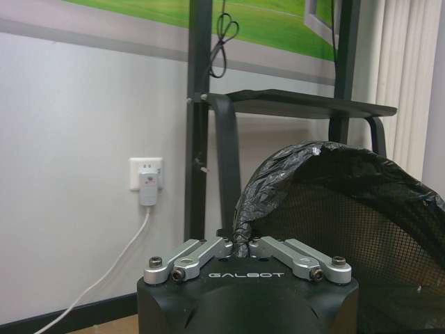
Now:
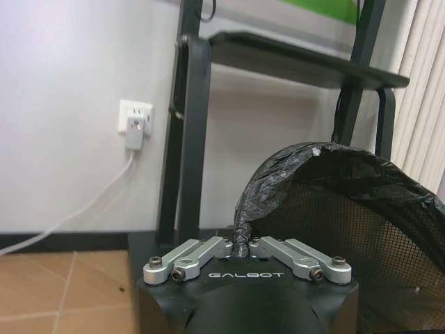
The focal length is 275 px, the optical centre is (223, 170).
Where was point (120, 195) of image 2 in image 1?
[137, 254]
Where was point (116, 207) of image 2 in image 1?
[134, 267]
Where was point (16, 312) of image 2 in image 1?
out of view
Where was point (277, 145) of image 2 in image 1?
hidden
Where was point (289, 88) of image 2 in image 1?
[283, 123]
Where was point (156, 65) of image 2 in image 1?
[162, 119]
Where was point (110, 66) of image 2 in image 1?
[117, 125]
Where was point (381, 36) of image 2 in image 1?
[355, 68]
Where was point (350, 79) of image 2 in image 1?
[347, 113]
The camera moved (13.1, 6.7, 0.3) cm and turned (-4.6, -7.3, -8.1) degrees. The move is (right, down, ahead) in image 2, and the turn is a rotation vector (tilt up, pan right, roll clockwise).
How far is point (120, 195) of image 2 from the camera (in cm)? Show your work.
Match in image 1: (137, 254)
Lens distortion: small
Without the rotation = (137, 254) rotated by (4.6, 7.3, 8.1) degrees = (167, 218)
Parallax in x = 167 - 120 = 47 px
Pixels from centre = 167 - 223 = -56 px
Depth = (focal length × move right - pixels from centre × move ahead) / parallax = (275 × 13.1 - (-56) × 0.3) / 47 = (3602.5 - (-16.8)) / 47 = 3619.3 / 47 = 77.0 cm
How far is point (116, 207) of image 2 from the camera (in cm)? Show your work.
Match in image 1: (134, 267)
Lens distortion: small
Without the rotation = (134, 267) rotated by (4.6, 7.3, 8.1) degrees = (162, 230)
Parallax in x = 162 - 116 = 46 px
Pixels from centre = 162 - 223 = -61 px
Depth = (focal length × move right - pixels from centre × move ahead) / parallax = (275 × 13.1 - (-61) × 0.3) / 46 = (3602.5 - (-18.3)) / 46 = 3620.8 / 46 = 78.7 cm
